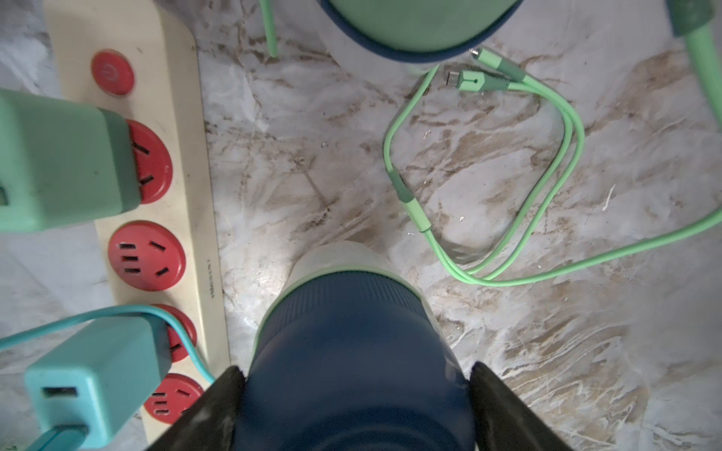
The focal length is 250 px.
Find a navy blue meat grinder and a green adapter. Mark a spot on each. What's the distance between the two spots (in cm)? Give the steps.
Navy blue meat grinder: at (352, 331), depth ≈ 7.6 cm
Green adapter: at (58, 164), depth ≈ 8.5 cm
Gap across the image ≈ 11.1 cm
Depth gap = 8.5 - 7.6 = 0.9 cm
Distance = √(gap across the image² + depth gap²) = √(11.1² + 0.9²) = 11.1 cm
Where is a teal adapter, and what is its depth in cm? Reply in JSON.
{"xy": [94, 375], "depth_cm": 9.8}
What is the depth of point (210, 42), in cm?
13.5
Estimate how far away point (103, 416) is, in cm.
10.1
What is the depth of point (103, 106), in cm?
11.4
